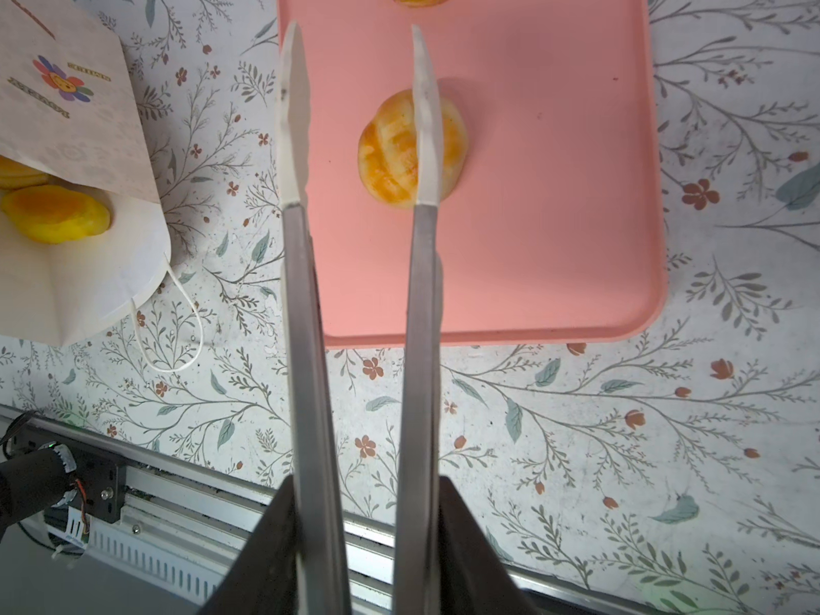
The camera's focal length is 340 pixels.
[request] If the gripper is at the image centre, which way, right or left, must it move in the image to get away from the pink tray at (573, 213)?
[reply] left
[request] Of the left or right border of the picture, which does the paper bag at (14, 80) sit nearer to?
[reply] left
[request] After spinning the image half a turn, is the pink tray at (573, 213) on the left-hand side?
[reply] yes
